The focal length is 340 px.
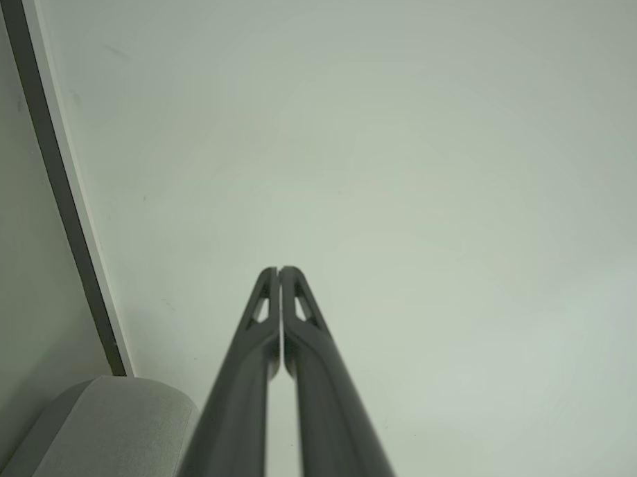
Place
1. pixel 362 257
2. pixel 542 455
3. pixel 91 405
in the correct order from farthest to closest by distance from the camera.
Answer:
pixel 542 455, pixel 362 257, pixel 91 405

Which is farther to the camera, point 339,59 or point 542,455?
point 542,455

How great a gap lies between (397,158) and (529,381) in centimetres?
80.2

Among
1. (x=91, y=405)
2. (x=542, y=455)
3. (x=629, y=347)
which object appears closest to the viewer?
(x=91, y=405)

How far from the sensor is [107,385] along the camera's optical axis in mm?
628

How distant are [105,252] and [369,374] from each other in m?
0.780

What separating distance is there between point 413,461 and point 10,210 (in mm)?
1391

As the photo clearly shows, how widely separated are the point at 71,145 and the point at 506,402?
4.412 feet

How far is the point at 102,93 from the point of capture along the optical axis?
23.23 inches

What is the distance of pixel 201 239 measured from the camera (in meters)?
0.748

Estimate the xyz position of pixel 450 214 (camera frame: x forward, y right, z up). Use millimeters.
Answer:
(770, 281, 52)

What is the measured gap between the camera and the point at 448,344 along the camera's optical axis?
37.20 inches

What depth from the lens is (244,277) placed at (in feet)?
2.633

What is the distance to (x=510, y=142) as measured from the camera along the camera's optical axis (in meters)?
0.708

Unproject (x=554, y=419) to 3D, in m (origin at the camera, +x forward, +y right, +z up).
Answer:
(1.123, 0.745, -0.577)

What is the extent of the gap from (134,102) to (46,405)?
0.666m

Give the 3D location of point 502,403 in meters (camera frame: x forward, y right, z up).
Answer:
(1.074, 0.559, -0.505)

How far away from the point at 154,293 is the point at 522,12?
0.931m

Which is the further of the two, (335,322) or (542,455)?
(542,455)

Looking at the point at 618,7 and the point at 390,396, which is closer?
the point at 618,7

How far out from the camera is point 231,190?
0.702 metres

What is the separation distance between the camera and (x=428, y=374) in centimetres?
99.6

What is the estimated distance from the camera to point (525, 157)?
724mm
